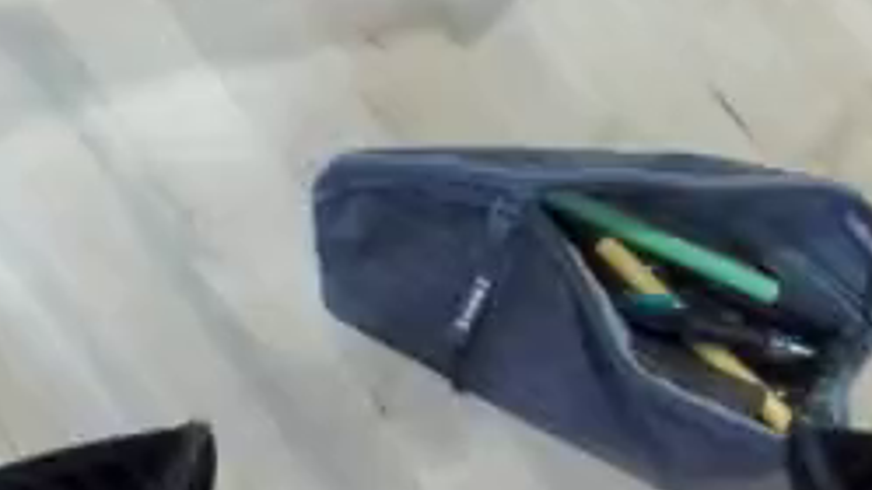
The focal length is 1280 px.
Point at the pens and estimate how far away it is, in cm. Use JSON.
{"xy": [688, 313], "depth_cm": 50.3}
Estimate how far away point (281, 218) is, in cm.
55.1
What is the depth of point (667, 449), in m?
0.50
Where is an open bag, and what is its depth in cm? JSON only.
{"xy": [541, 330], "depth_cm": 49.1}
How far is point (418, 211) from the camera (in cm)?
48.5
